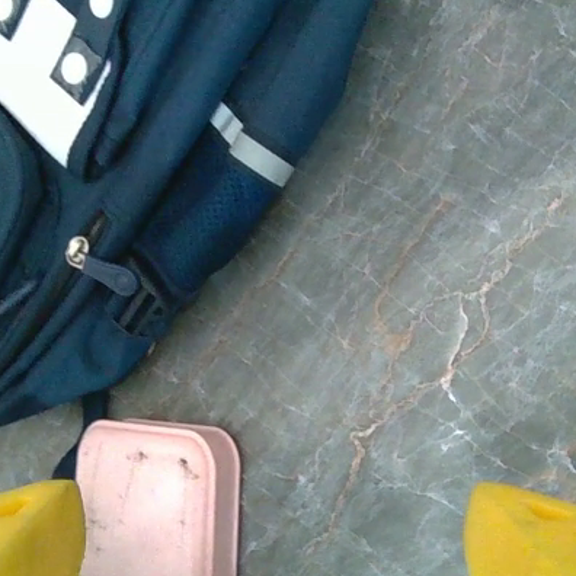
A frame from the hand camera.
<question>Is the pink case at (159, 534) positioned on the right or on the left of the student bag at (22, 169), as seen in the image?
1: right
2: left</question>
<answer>1</answer>
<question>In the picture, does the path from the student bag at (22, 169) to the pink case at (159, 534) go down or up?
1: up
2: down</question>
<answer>2</answer>
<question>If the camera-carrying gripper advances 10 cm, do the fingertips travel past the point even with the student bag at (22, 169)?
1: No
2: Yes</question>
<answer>1</answer>
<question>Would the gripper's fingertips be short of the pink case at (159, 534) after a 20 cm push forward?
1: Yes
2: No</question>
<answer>2</answer>
